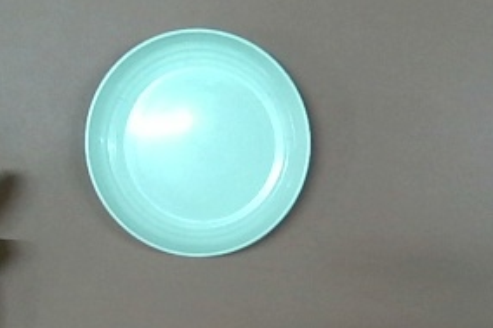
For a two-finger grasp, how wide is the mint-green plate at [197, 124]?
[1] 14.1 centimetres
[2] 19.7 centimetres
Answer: 2
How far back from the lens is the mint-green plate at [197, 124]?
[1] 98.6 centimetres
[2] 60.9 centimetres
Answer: 2
